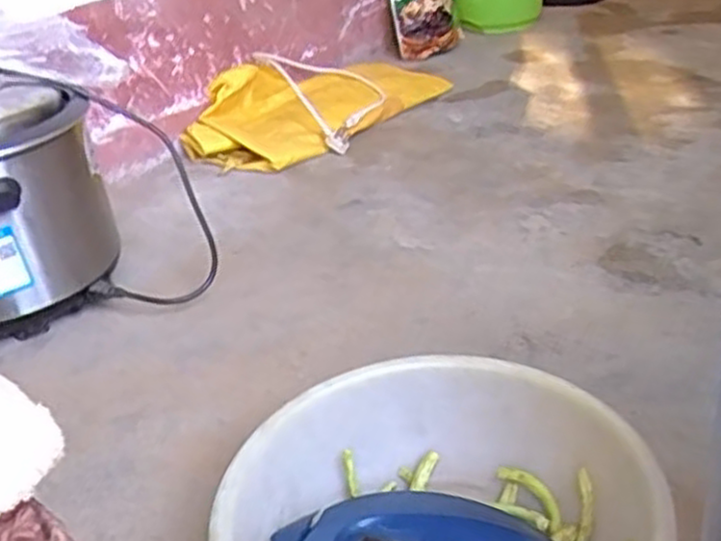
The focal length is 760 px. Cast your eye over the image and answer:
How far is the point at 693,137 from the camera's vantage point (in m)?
1.112

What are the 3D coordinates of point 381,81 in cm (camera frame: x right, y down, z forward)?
(3.9, -34.8, 140.0)

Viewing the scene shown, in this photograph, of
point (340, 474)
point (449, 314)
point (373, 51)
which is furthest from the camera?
point (373, 51)

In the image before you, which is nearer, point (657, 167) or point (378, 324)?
point (378, 324)

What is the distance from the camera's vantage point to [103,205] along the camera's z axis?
2.860 feet

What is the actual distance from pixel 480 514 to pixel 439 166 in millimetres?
703

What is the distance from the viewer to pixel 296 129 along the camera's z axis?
1.243 meters

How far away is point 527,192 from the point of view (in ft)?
3.308

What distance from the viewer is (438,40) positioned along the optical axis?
1638mm

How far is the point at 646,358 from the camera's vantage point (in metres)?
0.673

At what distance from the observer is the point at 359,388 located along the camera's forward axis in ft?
1.862

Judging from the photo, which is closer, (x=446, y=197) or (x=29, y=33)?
(x=29, y=33)

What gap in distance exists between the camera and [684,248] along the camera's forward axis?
0.848m

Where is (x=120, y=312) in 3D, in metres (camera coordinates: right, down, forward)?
(-0.254, 0.045, 0.826)

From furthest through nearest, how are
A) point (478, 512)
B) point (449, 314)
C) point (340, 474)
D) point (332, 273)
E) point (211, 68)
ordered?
point (211, 68) > point (332, 273) > point (449, 314) > point (340, 474) > point (478, 512)

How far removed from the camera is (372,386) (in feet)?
1.876

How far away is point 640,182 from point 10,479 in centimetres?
90.2

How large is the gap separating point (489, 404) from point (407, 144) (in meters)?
0.731

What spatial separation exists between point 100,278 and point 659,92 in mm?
1038

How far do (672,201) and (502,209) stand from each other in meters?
0.216

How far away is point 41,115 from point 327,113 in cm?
57.3

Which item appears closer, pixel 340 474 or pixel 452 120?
pixel 340 474

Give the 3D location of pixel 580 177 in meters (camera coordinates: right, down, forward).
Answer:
(0.307, -0.129, 1.041)
